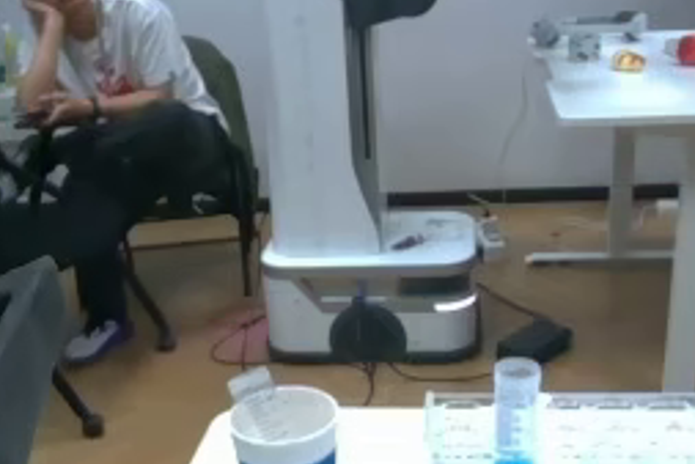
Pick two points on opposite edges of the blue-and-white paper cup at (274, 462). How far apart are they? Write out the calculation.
True span ≈ 6.3 cm
Opposite edges: (240, 462), (333, 462)
Apparent span = 333 - 240 = 93 px
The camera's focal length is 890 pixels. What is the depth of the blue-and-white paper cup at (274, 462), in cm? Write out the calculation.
Distance = focal length × true span / apparent span = 890 × 6.3 / 93 = 60.3 cm
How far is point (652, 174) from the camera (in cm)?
350.6
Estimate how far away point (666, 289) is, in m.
2.694
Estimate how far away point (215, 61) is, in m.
2.819
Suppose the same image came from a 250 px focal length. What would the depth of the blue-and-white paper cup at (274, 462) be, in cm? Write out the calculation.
Distance = focal length × true span / apparent span = 250 × 6.3 / 93 = 16.9 cm
